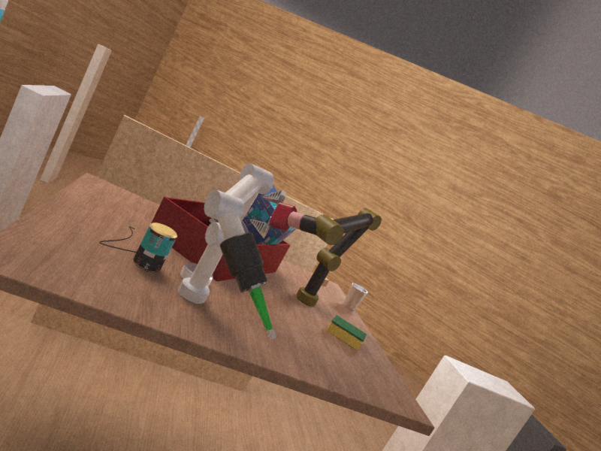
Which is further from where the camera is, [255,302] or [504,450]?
[504,450]

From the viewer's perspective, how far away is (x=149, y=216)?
1497 mm

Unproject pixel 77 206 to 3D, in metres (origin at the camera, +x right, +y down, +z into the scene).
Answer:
(-0.648, -0.056, 1.267)

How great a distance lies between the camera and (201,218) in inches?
62.36

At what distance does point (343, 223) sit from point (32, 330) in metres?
1.69

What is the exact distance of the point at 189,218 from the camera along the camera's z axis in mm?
1319

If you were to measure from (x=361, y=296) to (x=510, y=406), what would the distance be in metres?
0.98

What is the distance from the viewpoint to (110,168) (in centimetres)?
194.9

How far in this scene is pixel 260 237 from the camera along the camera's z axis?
1509 millimetres

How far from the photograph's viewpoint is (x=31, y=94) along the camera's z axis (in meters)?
2.19

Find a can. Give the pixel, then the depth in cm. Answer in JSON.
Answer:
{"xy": [155, 247], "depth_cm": 109.0}

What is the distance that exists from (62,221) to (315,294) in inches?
31.53

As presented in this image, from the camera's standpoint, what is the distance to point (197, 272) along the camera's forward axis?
1073 millimetres

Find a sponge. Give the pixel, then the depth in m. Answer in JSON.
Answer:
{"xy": [346, 332], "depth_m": 1.338}

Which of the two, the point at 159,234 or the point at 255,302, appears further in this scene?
the point at 159,234

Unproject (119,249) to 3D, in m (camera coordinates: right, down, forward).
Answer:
(-0.475, 0.062, 1.144)

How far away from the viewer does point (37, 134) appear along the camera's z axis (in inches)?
94.26

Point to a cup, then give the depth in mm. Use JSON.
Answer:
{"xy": [354, 296], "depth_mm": 1665}

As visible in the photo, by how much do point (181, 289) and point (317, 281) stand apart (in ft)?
1.77

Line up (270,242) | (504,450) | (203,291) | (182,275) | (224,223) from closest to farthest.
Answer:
1. (224,223)
2. (203,291)
3. (182,275)
4. (270,242)
5. (504,450)
